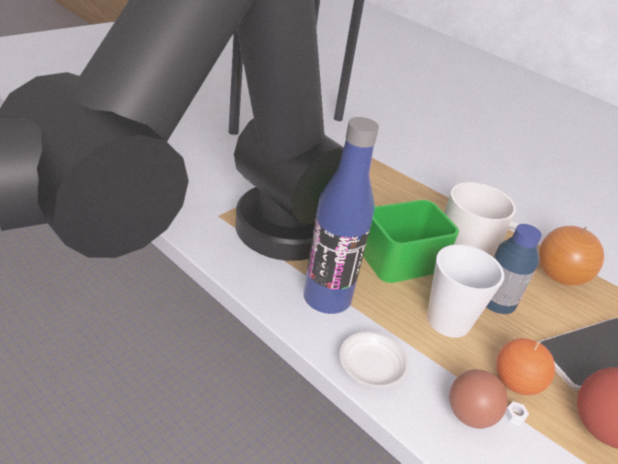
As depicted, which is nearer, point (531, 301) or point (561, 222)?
point (531, 301)

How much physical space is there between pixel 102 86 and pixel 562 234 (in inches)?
23.05

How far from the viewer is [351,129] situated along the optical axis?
0.54 meters

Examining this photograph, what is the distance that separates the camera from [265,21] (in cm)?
53.1

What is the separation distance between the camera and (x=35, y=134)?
408mm

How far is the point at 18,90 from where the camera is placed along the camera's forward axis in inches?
17.43

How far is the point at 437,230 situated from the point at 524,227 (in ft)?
0.43

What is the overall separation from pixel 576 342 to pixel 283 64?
46.6cm

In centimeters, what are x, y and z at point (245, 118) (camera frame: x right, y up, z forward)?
(-11.3, 20.2, 101.7)

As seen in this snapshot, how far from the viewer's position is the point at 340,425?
4.639 feet

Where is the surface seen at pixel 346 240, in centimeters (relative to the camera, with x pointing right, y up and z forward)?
(4.0, -0.9, 59.5)

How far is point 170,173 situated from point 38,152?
90 millimetres

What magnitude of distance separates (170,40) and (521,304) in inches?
20.88

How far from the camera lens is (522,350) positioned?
581 millimetres

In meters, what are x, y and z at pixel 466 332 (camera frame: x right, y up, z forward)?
(0.186, -0.119, 0.660)

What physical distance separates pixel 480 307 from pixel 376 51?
0.93 metres

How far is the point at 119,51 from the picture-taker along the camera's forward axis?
0.43 metres

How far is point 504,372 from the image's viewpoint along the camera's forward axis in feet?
1.92

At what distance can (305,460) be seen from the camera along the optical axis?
1329 millimetres
